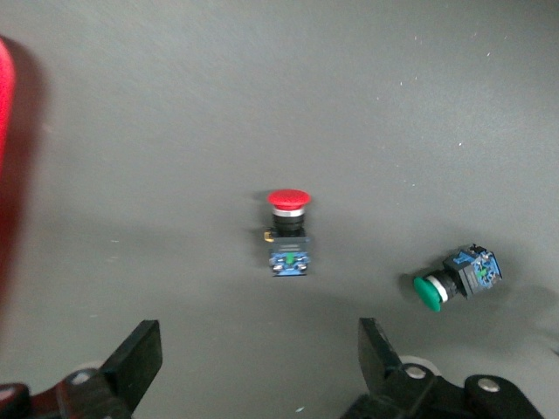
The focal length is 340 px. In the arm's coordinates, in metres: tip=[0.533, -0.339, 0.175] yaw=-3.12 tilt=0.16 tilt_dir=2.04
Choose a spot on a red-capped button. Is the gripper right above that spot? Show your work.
Red-capped button: pixel (286, 200)
Spot straight below the gripper: (259, 236)
Gap right in the picture ≈ 0.025 m
Gap up in the picture ≈ 0.040 m
Picture right, in the arm's axes = (cos(yaw), sin(yaw)) = (cos(-3.12), sin(-3.12)) = (-1.000, -0.022)
Picture up, in the arm's axes = (-sin(yaw), cos(yaw)) = (0.022, -1.000)
Move = gap right × picture right + gap up × picture up = 0.025 × (-1.000, -0.022) + 0.040 × (0.022, -1.000) = (-0.024, -0.041) m
Goal = tip + move = (0.533, -0.339) + (-0.024, -0.041) = (0.509, -0.380) m
Distance to move = √((-0.024)² + (-0.041)²) = 0.048 m
Lined up (within 0.02 m)? 0.048 ≥ 0.02, so no
